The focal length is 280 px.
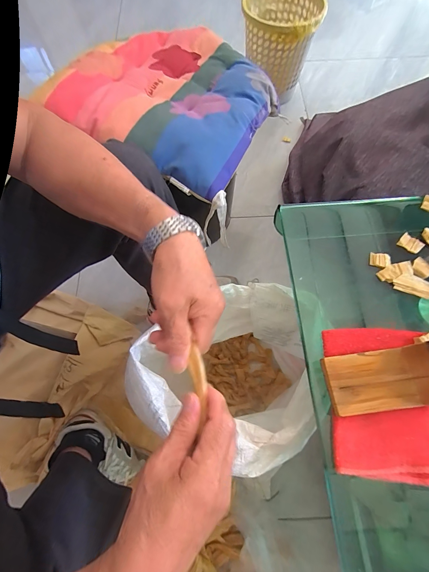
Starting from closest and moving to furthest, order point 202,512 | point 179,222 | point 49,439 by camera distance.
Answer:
point 202,512 < point 179,222 < point 49,439

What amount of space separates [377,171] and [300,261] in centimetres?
33.6

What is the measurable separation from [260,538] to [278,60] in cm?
127.0

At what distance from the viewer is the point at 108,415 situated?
2.272 ft

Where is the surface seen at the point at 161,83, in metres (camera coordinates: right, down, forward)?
(-0.099, -0.377, 0.517)

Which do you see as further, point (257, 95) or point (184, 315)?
point (257, 95)

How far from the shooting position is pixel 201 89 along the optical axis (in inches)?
20.35

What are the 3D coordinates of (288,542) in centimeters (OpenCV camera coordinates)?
(14.7, 50.9, 54.9)

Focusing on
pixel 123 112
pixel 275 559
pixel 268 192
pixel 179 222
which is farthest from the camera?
pixel 268 192

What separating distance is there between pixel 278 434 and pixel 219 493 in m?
0.148

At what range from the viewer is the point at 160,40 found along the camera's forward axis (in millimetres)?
570

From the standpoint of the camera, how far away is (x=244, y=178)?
97.0cm

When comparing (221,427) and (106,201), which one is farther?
(106,201)

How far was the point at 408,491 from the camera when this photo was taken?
48.5 cm

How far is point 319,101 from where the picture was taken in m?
1.295

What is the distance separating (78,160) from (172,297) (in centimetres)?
18.0

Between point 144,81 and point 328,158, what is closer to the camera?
point 144,81

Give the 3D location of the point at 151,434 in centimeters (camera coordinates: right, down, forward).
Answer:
(-15.3, 36.3, 67.7)

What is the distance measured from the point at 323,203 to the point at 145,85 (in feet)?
1.287

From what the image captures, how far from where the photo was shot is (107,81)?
0.494m

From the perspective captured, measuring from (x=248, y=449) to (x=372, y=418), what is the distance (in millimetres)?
142

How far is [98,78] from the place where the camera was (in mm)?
495

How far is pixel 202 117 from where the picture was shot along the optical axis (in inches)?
18.21
